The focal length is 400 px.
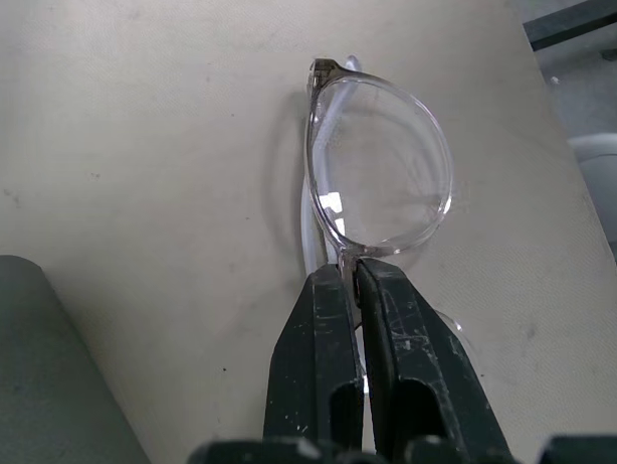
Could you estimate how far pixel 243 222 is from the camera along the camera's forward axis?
127mm

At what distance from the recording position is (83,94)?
137mm

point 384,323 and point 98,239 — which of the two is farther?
point 98,239

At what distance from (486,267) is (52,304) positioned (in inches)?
5.13

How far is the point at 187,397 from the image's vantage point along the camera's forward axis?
11.5cm

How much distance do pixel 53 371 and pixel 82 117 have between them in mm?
84

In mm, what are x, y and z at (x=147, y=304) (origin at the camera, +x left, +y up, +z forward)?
(49, -22, 121)

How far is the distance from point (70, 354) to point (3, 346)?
17 mm

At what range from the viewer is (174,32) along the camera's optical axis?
0.14 metres

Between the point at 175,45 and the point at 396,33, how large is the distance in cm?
7.8

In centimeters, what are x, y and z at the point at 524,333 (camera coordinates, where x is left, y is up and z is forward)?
(-6.7, -3.2, 12.2)

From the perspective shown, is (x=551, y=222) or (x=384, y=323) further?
(x=551, y=222)

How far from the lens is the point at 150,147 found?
5.25 inches

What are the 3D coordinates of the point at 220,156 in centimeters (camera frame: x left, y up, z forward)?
(2.9, 2.5, 13.2)

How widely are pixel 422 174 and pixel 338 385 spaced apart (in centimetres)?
8.5

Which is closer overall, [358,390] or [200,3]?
[358,390]

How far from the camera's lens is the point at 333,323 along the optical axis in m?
0.07

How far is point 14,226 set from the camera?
12.4 cm

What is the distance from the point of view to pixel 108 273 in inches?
4.79

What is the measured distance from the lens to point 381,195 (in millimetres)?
124

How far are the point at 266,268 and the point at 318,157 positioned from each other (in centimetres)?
3.9
